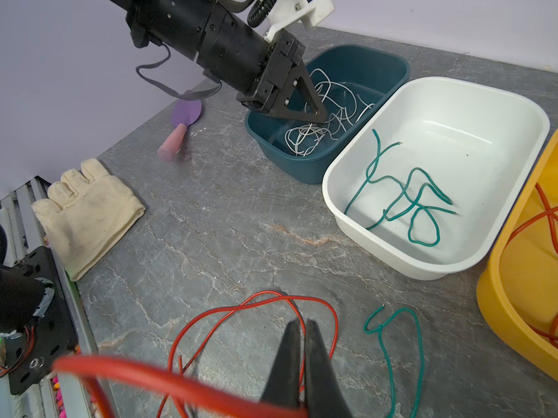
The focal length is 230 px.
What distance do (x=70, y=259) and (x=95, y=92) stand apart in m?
0.35

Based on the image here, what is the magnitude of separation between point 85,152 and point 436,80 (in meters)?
0.71

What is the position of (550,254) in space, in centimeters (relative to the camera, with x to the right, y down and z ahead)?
(27.2, 4.3, 21.1)

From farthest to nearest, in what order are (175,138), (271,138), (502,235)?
(175,138) → (271,138) → (502,235)

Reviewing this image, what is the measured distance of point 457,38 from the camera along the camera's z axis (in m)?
0.42

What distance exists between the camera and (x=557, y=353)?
0.14 metres

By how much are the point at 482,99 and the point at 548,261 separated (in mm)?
189

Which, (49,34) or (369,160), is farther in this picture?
(49,34)

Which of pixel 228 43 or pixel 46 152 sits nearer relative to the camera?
pixel 228 43

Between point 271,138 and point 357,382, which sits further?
point 271,138

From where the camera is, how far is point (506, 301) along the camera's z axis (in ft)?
0.52

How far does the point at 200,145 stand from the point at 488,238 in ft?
1.48

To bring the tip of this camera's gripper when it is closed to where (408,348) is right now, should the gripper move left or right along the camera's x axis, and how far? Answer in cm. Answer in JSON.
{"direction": "right", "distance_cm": 11.5}

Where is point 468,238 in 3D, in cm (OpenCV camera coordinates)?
(20.4, 2.9, 23.5)

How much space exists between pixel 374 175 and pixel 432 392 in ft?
0.74

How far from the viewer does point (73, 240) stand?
1.340 ft

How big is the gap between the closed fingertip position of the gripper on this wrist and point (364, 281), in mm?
184

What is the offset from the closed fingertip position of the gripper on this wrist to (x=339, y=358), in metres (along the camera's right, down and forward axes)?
(0.052, 0.088, 0.132)

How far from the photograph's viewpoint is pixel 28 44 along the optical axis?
17.59 inches

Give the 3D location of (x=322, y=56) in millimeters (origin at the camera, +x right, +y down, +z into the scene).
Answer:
(78, -251, 397)

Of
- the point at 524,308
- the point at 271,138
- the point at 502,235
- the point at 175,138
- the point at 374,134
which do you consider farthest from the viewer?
the point at 175,138

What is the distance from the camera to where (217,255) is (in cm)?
32.7

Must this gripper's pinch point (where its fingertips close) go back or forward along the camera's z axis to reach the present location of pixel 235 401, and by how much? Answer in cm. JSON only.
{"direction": "back", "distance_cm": 3.9}

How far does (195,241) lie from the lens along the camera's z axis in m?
0.35

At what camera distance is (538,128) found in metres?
0.22

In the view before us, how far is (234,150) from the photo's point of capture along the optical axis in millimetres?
429

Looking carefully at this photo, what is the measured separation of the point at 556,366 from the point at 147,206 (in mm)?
499
